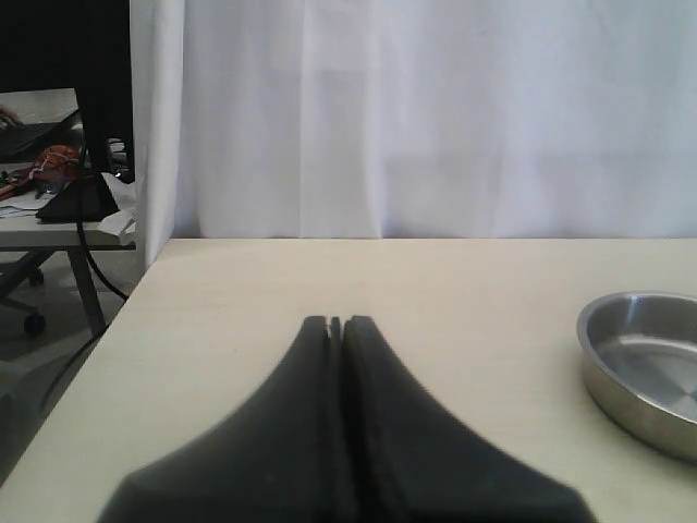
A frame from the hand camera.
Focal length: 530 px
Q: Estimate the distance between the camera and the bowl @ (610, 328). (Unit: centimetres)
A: 46.1 cm.
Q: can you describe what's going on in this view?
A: a pale tabletop fills most of the view, with a round metal dish partly in frame on the right and the dark gripper fingers at the bottom. a white curtain hangs behind the table. off to the left there's a cluttered desk with cables and a dark screen.
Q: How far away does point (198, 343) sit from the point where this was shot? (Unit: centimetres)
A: 50.3 cm.
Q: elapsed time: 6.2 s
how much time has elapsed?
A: 6.2 s
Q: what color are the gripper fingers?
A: black or dark grey
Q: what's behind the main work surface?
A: a hanging curtain
